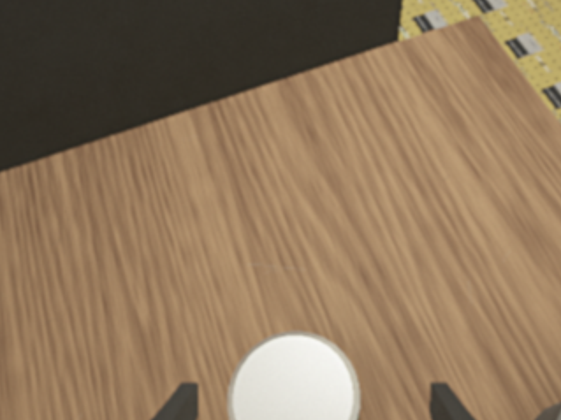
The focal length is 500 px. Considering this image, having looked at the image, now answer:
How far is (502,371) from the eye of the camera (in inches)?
14.28

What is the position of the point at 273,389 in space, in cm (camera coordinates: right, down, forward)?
(-0.4, 9.9, 27.4)

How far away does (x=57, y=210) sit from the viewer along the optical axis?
48.6 cm

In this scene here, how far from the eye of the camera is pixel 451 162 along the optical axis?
45.7 centimetres

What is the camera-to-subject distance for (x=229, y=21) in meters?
0.684

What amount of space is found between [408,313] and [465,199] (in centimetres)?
11.9

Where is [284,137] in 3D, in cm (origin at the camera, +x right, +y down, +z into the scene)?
(0.4, -6.9, 49.4)

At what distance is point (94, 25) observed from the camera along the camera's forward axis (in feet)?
2.070

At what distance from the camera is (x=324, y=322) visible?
40.0 centimetres

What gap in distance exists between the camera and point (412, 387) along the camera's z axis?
0.366 metres

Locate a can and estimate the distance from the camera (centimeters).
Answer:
[294,403], 26.8 centimeters

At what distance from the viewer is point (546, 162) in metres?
0.444
